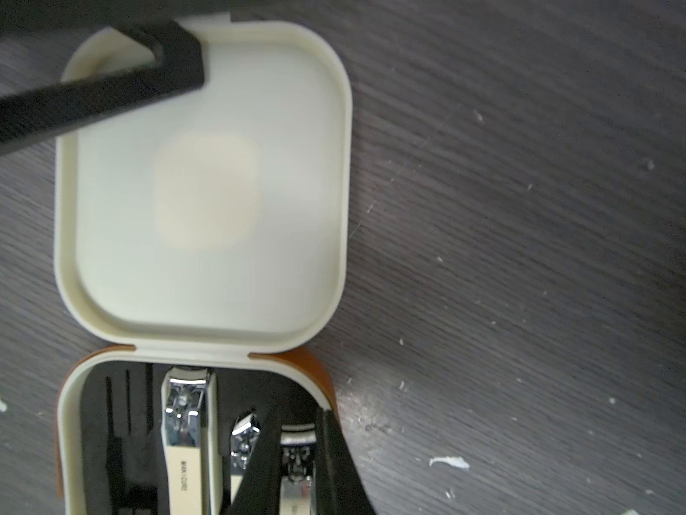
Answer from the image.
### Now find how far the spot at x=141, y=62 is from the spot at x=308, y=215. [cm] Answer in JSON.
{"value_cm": 8}

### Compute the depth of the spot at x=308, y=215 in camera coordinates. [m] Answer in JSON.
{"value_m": 0.10}

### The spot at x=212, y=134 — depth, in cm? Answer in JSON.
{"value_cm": 10}

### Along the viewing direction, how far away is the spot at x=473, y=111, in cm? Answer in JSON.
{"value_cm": 11}

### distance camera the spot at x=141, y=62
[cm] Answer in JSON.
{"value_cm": 9}

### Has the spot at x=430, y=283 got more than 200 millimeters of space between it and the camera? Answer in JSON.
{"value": false}

